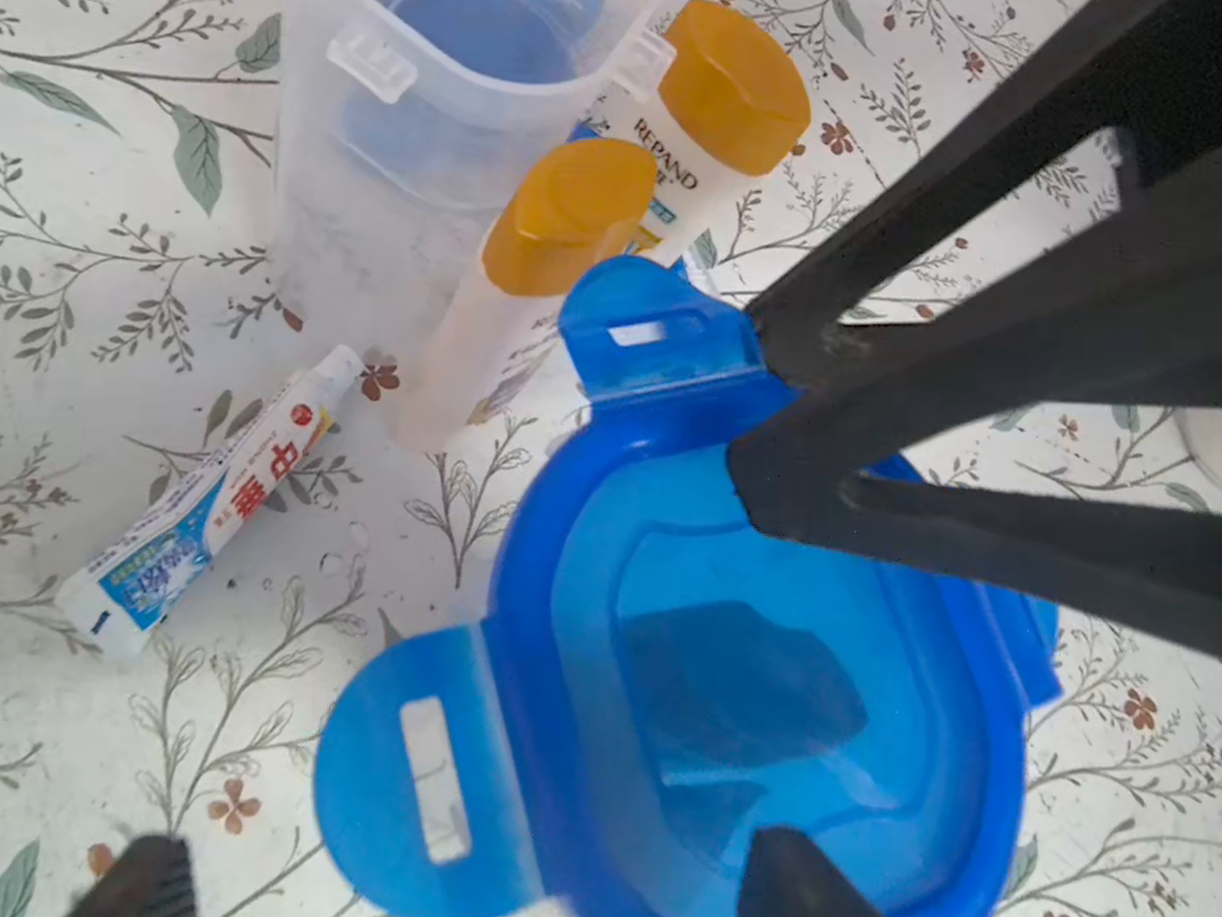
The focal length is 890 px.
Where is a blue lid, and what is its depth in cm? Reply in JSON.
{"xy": [706, 682], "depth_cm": 12.9}
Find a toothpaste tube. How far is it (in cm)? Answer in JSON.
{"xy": [143, 570], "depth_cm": 23.1}
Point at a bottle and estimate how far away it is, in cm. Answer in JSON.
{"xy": [574, 212], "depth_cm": 18.6}
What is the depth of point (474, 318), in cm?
21.5
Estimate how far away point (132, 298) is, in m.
0.27
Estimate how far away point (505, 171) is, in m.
0.19
